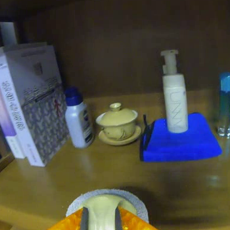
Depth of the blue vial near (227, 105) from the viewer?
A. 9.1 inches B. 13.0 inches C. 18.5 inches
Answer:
B.
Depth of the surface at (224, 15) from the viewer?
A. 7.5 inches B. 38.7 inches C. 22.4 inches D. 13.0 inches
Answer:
D.
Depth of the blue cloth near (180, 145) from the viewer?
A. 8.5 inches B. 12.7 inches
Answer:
B.
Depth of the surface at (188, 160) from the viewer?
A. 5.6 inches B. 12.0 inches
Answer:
B.
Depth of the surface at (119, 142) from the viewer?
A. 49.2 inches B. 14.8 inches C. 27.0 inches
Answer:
B.
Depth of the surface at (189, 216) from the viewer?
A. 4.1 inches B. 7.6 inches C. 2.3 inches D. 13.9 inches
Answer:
B.
